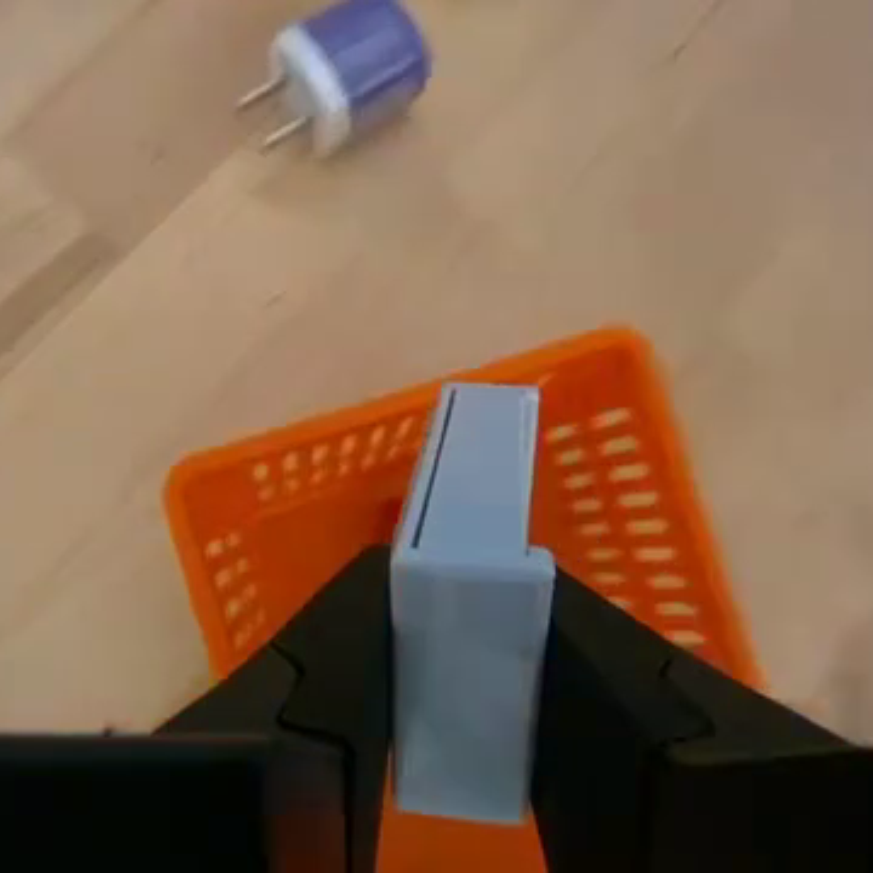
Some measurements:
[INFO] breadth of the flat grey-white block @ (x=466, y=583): 1.6 cm
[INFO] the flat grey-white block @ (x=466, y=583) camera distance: 7.8 cm
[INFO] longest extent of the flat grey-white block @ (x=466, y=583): 5.7 cm
